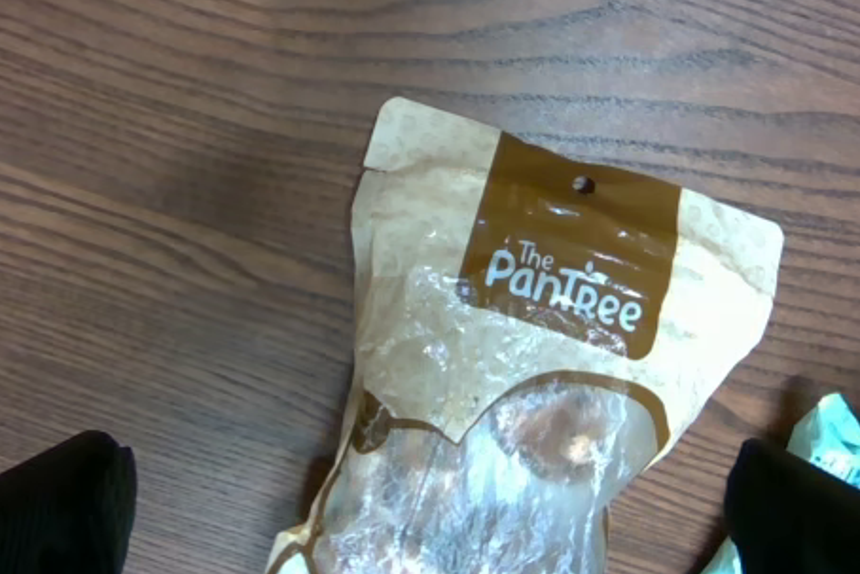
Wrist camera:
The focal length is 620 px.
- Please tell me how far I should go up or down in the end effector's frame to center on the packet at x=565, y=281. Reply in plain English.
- The gripper should go 0.027 metres down.
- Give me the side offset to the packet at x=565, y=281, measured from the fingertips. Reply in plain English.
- About 0.049 metres to the right, I think.
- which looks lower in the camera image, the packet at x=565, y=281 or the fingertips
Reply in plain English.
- In the camera image, the fingertips appear lower than the packet at x=565, y=281.
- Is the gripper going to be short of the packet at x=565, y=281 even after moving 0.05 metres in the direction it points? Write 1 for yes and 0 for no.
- 1
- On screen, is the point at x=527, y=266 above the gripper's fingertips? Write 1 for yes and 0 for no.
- 1.
